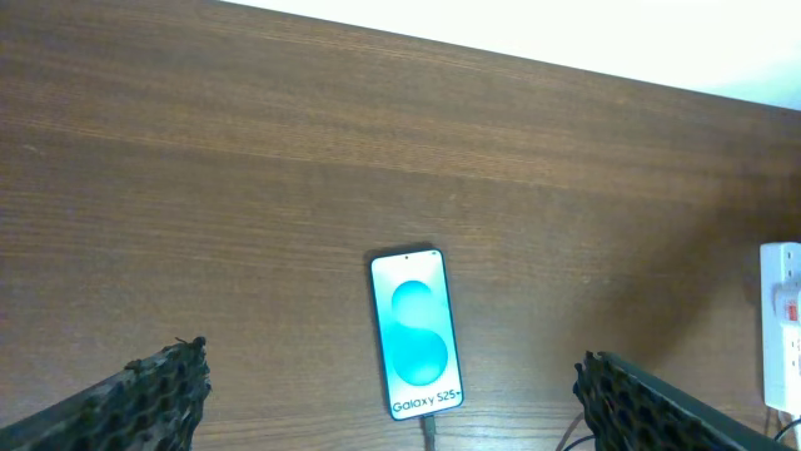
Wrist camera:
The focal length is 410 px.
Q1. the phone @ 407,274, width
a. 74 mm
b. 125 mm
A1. a

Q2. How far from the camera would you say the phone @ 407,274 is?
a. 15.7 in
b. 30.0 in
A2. a

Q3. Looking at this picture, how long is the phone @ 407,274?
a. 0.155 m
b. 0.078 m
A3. a

